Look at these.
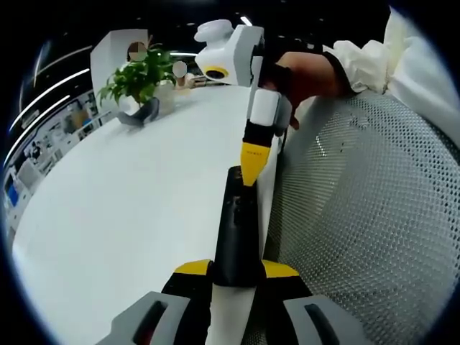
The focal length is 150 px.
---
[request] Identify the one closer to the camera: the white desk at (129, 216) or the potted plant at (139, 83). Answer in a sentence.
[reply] The white desk sits closer.
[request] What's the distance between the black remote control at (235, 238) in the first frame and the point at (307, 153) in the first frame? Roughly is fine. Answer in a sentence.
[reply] The distance is about 13 centimetres.
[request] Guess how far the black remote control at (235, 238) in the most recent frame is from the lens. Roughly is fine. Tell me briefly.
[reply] About 13 centimetres from the camera.
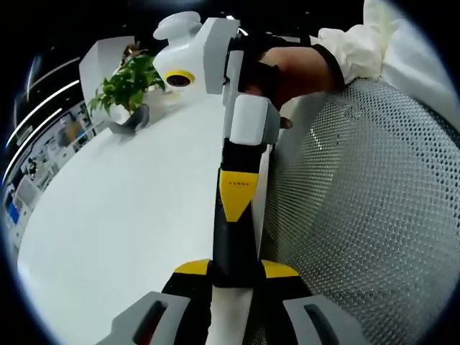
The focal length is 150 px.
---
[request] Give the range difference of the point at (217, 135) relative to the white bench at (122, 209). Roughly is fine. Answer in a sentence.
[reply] The point at (217, 135) is 13 centimetres farther back.
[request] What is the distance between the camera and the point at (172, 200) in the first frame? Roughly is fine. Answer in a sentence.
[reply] Its depth is about 18 centimetres.
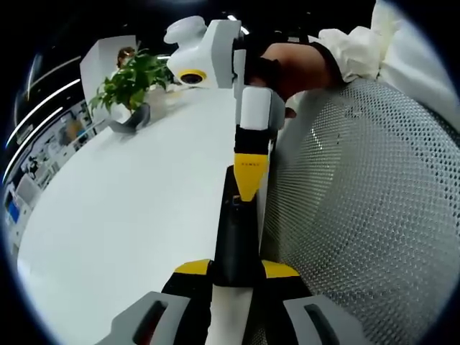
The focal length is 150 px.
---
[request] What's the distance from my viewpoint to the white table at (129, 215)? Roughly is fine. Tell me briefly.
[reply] Depth: 17 centimetres.
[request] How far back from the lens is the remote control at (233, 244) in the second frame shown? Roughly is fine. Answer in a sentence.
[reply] It's roughly 12 centimetres from the lens.
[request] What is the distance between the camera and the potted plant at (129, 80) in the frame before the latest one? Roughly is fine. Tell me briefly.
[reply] Somewhere near 32 centimetres.
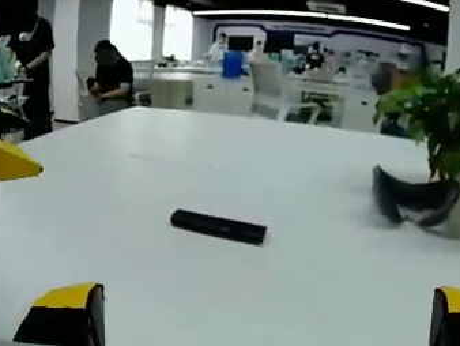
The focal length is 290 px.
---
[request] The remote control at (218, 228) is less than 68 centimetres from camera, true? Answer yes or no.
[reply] yes
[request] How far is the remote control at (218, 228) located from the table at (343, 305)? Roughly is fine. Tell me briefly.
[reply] Looks like 21 centimetres.
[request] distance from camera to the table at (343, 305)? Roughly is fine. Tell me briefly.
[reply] Approximately 29 centimetres.
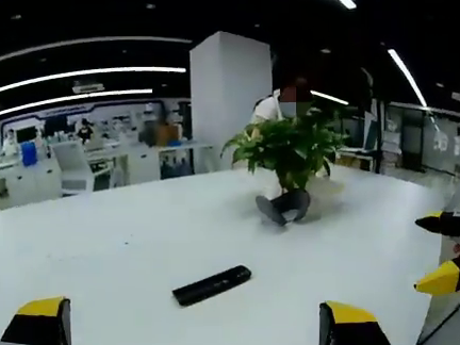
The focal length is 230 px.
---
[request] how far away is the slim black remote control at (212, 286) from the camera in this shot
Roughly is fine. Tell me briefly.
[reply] About 36 centimetres.
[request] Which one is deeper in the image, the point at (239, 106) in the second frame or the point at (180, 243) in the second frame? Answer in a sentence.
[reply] The point at (180, 243) in the second frame is the more distant one.
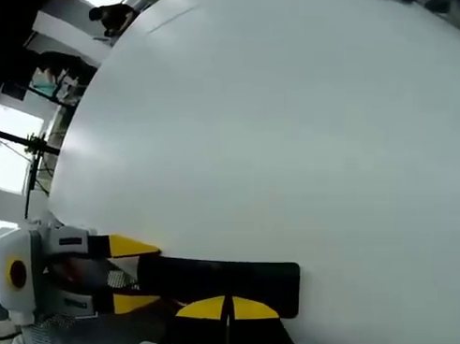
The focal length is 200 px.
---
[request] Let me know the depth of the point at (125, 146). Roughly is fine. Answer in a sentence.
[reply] The depth is 27 centimetres.
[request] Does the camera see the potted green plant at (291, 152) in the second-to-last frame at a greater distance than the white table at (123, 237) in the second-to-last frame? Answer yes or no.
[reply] yes
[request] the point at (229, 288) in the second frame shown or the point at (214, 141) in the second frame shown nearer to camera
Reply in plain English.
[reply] Should be the point at (229, 288) in the second frame shown.
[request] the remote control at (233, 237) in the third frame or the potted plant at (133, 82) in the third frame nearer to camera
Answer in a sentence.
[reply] The remote control is nearer the lens.
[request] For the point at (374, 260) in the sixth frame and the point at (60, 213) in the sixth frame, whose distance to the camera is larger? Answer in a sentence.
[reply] The point at (60, 213) in the sixth frame is the more distant one.
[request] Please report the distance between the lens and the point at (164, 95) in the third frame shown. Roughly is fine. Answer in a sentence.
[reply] I'd estimate 50 centimetres.
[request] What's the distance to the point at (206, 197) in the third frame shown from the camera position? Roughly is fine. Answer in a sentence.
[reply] It's about 19 centimetres away.
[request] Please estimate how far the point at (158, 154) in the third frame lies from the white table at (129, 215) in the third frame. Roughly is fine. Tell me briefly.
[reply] 15 centimetres
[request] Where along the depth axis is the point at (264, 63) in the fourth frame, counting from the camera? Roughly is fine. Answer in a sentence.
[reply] That's 213 centimetres.
